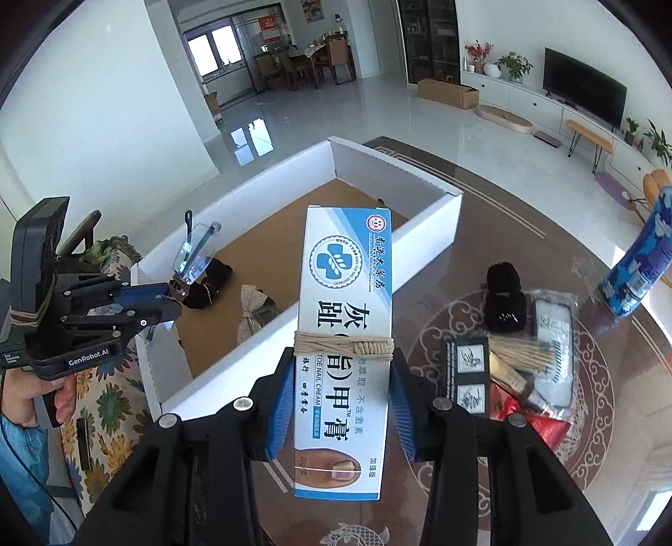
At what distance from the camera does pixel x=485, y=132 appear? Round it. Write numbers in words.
One hundred sixty-eight centimetres
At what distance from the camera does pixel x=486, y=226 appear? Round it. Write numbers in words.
Forty-one centimetres
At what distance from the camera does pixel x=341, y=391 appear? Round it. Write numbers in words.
Ten centimetres
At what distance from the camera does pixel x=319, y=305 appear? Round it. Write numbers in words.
Eleven centimetres
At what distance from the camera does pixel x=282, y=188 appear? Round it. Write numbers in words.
Forty-nine centimetres
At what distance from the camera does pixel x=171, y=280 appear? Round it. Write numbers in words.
Twenty centimetres
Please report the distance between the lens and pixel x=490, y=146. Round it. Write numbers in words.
One hundred fifty-five centimetres
